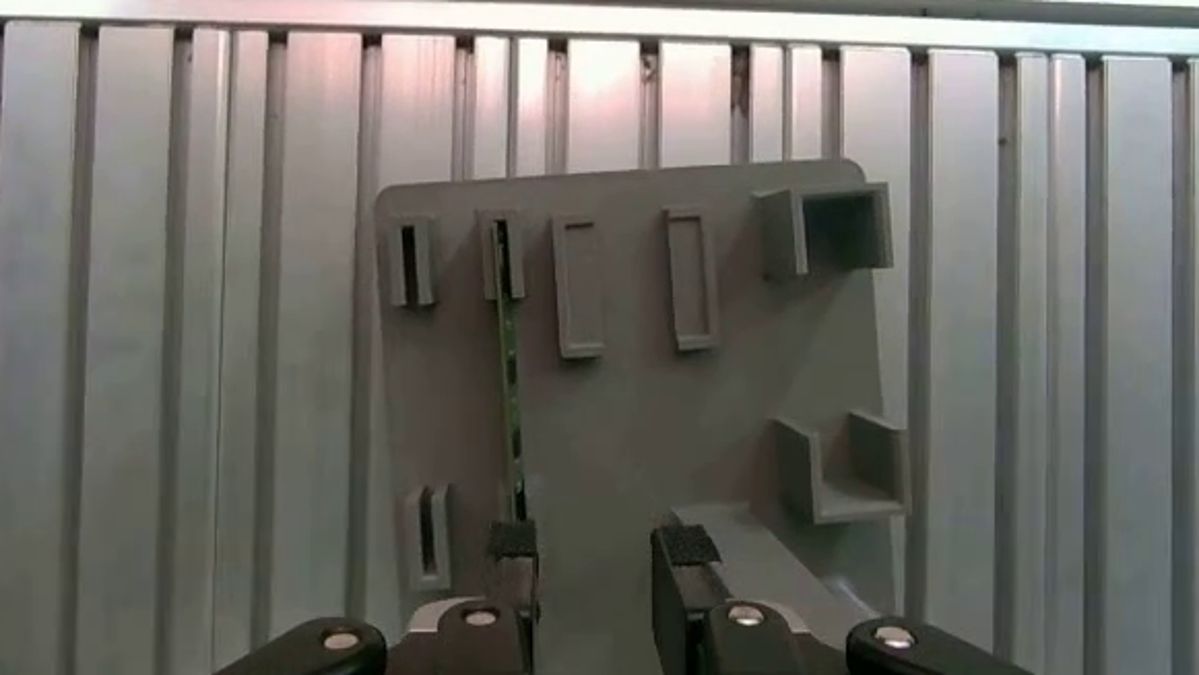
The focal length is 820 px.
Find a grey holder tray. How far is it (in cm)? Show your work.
Pixel: (696, 312)
Endpoints: (393, 450), (879, 413)
Span in the image = sqrt((879 - 393)^2 + (450 - 413)^2) = 487 px
Actual span: about 20.4 cm
Depth = focal length * actual span / span in the image = 820 * 20.4 / 487 = 34.3 cm
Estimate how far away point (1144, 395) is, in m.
0.35
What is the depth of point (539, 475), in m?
0.34
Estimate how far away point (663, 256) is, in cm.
34.1
